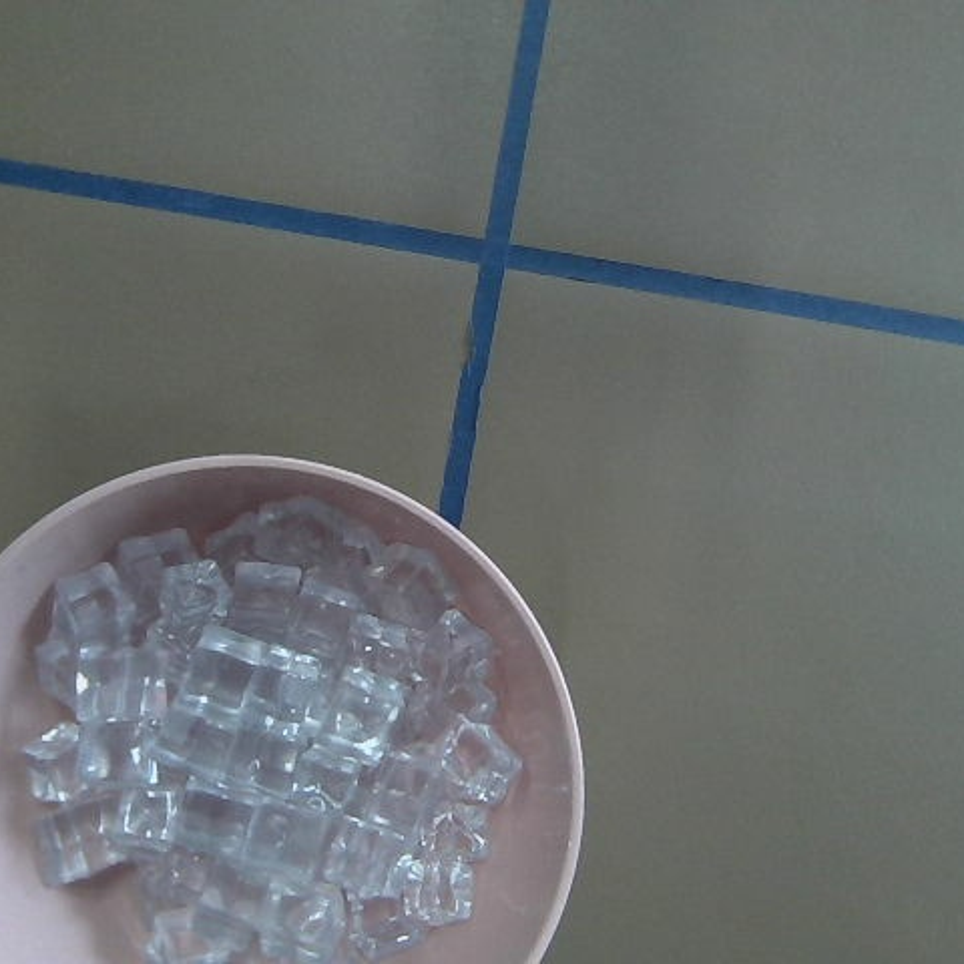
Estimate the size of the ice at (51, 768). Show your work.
Actual size ≈ 2.4 cm
Endpoints: (49, 732), (54, 802)
Size in pixels = √((54 − 49)² + (802 − 732)²) = 70 px
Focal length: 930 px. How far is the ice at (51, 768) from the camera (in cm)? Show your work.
Distance from the camera = focal length × actual size / size in pixels = 930 × 2.4 / 70 = 31.9 cm
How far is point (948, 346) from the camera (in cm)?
37.6
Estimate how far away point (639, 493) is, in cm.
37.4
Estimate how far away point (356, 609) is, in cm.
32.2
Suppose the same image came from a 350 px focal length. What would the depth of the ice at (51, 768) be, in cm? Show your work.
Distance from the camera = focal length × actual size / size in pixels = 350 × 2.4 / 70 = 12.0 cm
